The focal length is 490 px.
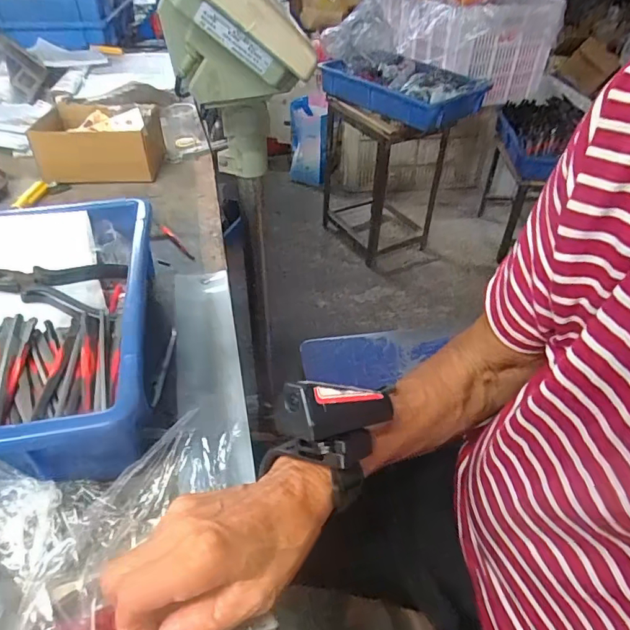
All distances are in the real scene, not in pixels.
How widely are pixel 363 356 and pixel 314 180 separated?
3.616 ft

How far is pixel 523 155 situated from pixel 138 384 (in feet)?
4.471

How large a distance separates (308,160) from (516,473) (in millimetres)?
1818

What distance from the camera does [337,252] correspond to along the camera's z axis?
1.647m

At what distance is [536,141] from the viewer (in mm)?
1328

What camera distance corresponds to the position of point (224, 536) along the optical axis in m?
0.233

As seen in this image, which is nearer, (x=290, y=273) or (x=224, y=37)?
(x=224, y=37)

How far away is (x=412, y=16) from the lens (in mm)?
1600

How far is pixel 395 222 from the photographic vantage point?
68.13 inches

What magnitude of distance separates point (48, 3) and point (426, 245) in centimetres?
120.7

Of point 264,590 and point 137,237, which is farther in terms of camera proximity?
point 137,237

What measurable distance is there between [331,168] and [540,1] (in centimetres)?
87.2

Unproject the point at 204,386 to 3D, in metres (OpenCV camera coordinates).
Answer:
(-0.091, 0.059, 0.399)

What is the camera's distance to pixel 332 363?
111.7 cm

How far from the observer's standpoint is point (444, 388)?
361 mm

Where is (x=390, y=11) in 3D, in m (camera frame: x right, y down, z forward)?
(0.258, -1.037, 1.661)

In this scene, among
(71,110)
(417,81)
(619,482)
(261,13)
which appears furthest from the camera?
(417,81)

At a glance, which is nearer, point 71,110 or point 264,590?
point 264,590

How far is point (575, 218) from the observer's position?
250 mm

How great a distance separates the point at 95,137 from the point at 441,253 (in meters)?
1.244

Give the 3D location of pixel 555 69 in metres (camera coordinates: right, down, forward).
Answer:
(1.054, -1.076, 2.126)

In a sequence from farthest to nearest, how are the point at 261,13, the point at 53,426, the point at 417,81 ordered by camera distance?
the point at 417,81 → the point at 261,13 → the point at 53,426

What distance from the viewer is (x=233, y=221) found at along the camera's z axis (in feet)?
5.166
